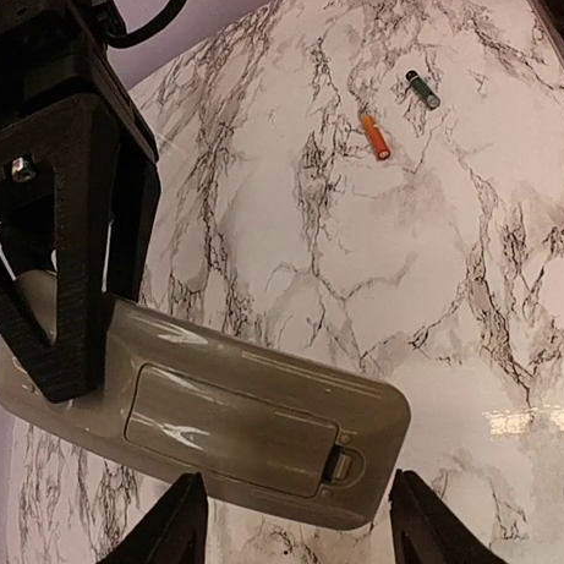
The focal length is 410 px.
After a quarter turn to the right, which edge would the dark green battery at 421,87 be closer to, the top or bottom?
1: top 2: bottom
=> 2
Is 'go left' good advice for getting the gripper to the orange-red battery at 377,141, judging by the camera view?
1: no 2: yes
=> 1
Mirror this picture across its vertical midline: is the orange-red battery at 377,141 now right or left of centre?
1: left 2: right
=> 1
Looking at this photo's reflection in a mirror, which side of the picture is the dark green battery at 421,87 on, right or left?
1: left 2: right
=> 1
